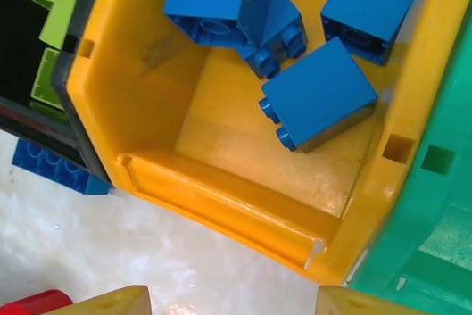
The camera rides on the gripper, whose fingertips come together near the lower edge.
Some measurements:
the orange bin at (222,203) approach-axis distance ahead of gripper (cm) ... 5.9
